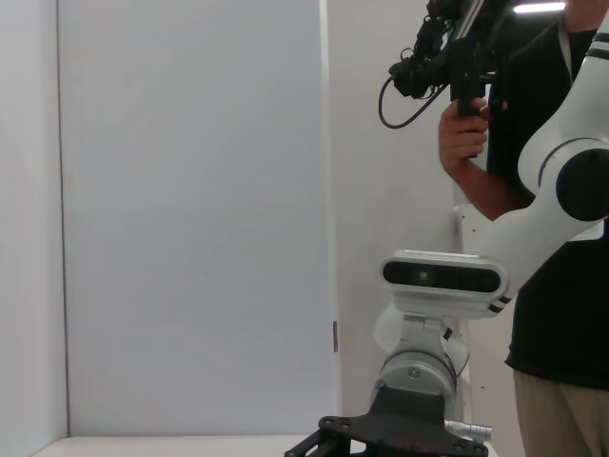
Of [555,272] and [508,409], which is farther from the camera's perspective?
[508,409]

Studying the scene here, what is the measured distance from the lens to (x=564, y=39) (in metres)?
0.830

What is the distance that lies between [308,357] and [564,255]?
38.7cm

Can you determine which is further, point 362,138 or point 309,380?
point 362,138

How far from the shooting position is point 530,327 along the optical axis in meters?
0.868

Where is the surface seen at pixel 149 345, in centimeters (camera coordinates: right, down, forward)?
(-20.5, 15.8, 80.4)

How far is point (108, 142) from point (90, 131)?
30 mm

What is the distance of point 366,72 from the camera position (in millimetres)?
1762

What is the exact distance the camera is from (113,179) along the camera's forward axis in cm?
81.2

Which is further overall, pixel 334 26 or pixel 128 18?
pixel 334 26

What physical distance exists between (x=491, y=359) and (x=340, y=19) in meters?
1.107

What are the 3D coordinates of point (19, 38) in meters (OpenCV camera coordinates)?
(-0.352, -0.243, 0.739)

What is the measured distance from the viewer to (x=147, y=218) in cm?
80.7

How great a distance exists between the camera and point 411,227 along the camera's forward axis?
5.703ft

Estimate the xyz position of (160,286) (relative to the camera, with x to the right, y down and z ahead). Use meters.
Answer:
(-0.191, 0.076, 0.804)

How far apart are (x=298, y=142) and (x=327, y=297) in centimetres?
21.5

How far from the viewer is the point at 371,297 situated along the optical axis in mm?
1746

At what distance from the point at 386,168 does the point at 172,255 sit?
1.068 meters

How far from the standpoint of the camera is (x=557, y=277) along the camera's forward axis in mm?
831

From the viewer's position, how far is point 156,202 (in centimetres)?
80.6

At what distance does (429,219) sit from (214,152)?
106.7 centimetres
